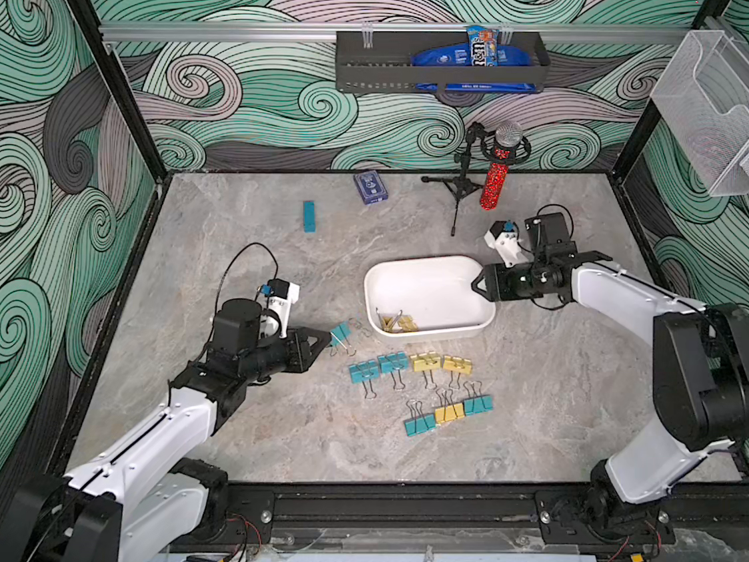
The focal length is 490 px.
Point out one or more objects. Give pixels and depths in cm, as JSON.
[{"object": "blue package in shelf", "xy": [459, 54], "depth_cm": 93.8}, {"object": "red glitter microphone", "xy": [510, 133], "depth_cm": 92.0}, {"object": "blue card box", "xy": [372, 189], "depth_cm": 118.0}, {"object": "black microphone tripod stand", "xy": [471, 151], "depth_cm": 104.7}]
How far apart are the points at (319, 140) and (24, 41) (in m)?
0.618
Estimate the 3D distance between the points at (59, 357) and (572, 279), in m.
0.887
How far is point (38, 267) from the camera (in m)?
0.827
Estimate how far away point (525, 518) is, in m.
0.758
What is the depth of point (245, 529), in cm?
72.3
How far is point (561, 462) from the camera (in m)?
0.806
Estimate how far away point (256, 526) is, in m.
0.734
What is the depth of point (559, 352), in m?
0.930
